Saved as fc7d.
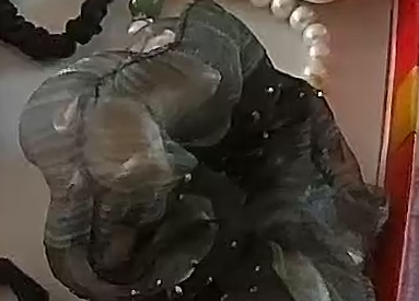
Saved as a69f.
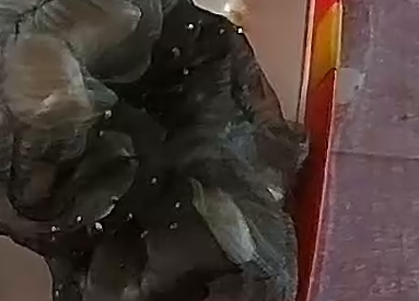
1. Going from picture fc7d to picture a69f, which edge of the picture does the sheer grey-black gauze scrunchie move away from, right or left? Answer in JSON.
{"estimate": "right"}
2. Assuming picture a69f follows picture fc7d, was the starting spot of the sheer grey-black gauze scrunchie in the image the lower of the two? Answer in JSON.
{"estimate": "yes"}
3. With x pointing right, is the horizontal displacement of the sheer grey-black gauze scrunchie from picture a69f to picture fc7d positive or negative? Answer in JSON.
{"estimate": "positive"}
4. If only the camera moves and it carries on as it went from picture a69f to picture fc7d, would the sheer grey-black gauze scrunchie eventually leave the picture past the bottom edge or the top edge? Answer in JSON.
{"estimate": "the bottom edge"}
